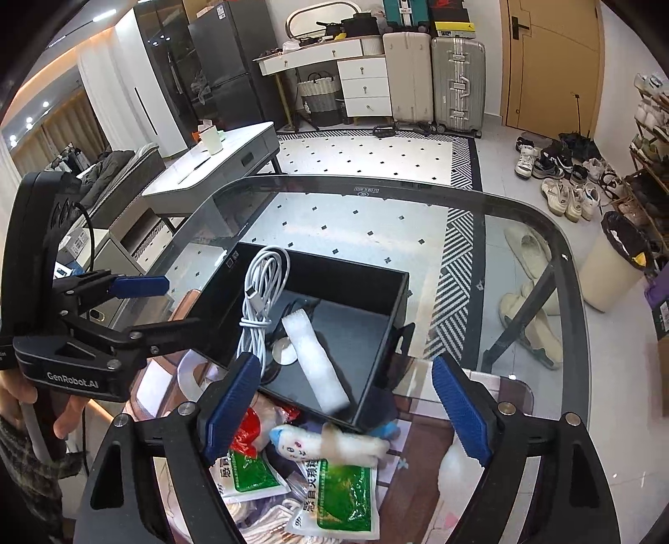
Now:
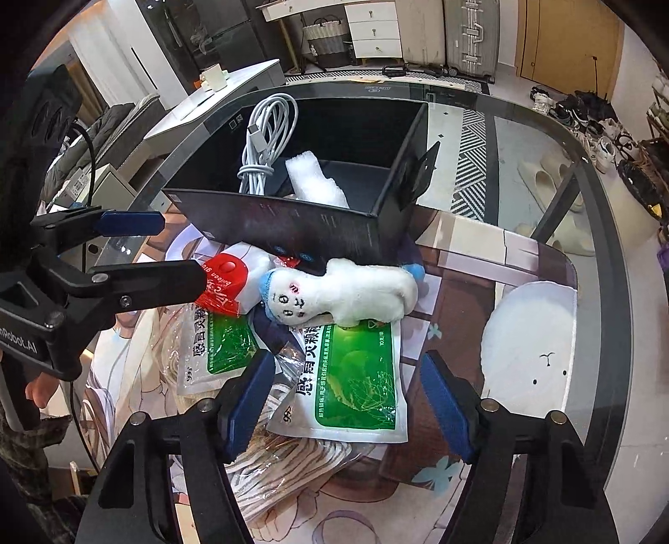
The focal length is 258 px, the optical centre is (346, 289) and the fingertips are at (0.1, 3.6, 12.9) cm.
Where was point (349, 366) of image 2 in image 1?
[340, 491]
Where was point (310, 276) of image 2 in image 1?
[309, 435]
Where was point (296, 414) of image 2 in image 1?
[304, 521]
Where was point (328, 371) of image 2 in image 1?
[325, 494]
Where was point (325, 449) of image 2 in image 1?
[324, 539]
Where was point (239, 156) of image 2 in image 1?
[239, 303]
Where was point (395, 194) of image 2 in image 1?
[376, 381]
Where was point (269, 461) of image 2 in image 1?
out of view
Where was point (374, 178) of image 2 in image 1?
[360, 325]
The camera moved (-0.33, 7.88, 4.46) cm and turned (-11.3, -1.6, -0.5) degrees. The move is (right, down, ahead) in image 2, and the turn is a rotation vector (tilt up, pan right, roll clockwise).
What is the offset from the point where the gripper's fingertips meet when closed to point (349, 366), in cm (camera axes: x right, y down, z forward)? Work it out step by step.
In image 1: (340, 491)
Lens distortion: too large to triangulate
Depth by eye ≈ 12.6 cm
Right of the camera = (x − centre x) × depth / focal length = (349 − 346) × 12.6 / 258 = 0.1 cm
Down from the camera = (y − centre y) × depth / focal length = (366 − 289) × 12.6 / 258 = 3.8 cm
From the fingertips = (right, down, depth) − fingertips = (0.1, 3.8, 12.6) − (0.1, 3.6, 12.9) = (0.0, 0.2, -0.3) cm
Would the fingertips close on that exact spot? yes
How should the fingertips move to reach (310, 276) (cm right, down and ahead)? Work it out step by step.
In image 1: (309, 435)
Lens distortion: too large to triangulate
Depth by eye ≈ 13.6 cm
Right of the camera = (x − centre x) × depth / focal length = (310 − 346) × 13.6 / 258 = -1.9 cm
Down from the camera = (y − centre y) × depth / focal length = (276 − 289) × 13.6 / 258 = -0.7 cm
From the fingertips = (right, down, depth) − fingertips = (-1.9, -0.7, 13.6) − (0.1, 3.6, 12.9) = (-2.0, -4.3, 0.7) cm
Would the fingertips close on that exact spot? no
